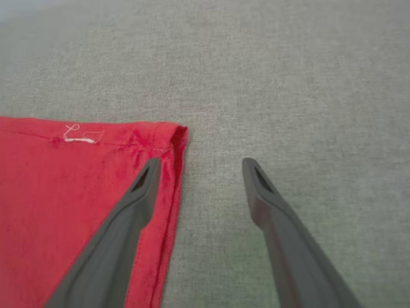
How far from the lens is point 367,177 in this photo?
12.0 centimetres

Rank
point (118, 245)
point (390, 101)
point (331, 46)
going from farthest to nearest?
point (331, 46)
point (390, 101)
point (118, 245)

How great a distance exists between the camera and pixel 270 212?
7.8 cm

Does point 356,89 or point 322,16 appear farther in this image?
point 322,16

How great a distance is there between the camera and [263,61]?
0.16 metres

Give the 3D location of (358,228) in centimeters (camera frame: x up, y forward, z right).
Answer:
(-4.0, 11.2, 8.2)

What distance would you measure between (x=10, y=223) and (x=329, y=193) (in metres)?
0.21

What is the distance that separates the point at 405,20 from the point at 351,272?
0.20 m

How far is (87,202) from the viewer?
13.3 cm

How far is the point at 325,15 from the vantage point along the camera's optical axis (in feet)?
0.57

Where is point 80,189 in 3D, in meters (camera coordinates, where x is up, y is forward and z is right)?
(-0.024, 0.137, -0.083)

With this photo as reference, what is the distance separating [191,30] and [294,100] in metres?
0.11

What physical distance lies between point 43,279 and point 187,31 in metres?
0.21

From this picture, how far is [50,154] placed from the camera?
0.15m

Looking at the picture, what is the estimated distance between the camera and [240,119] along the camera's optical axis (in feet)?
0.47

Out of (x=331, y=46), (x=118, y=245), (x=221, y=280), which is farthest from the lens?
(x=331, y=46)

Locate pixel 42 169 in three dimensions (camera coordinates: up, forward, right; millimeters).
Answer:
(-11, 147, -119)

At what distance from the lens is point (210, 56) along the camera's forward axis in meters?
0.17

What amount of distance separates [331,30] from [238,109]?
105mm

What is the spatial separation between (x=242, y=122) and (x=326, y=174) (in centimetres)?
6.0

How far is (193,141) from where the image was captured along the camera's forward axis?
5.55 inches

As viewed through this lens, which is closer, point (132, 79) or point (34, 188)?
point (34, 188)
